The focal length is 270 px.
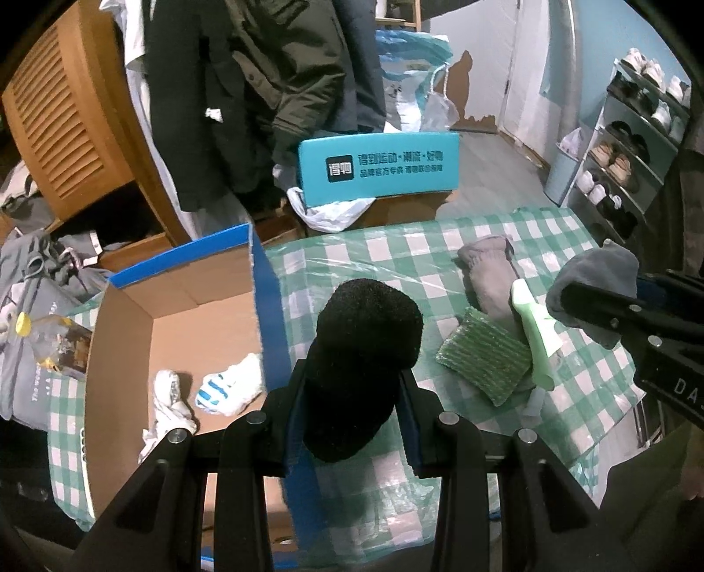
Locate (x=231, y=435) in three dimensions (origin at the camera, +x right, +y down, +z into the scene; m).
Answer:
(-0.035, 0.040, 0.065)

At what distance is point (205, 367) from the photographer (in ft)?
0.976

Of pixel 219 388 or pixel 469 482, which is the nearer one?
pixel 469 482

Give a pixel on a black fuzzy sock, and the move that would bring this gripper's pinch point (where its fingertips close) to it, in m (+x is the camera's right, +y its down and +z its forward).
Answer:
(364, 352), offset (0.004, -0.019, -0.054)

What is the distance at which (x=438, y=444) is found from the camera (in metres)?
0.068

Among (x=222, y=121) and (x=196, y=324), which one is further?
(x=222, y=121)

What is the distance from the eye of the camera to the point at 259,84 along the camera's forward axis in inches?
15.84

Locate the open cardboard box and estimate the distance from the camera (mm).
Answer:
(175,308), 331 mm

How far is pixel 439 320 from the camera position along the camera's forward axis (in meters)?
0.331

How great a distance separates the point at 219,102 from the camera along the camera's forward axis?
385 mm

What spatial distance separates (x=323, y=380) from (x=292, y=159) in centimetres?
47.9

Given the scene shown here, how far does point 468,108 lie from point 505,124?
0.313 meters

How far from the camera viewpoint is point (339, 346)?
77 millimetres

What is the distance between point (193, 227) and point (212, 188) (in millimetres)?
201

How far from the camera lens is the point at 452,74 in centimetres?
109.6

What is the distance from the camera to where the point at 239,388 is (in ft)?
0.788

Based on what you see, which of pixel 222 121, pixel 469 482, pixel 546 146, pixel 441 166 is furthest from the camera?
pixel 546 146

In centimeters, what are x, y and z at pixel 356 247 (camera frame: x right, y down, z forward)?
(0.8, -7.0, 37.7)

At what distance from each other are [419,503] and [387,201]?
21.26 inches
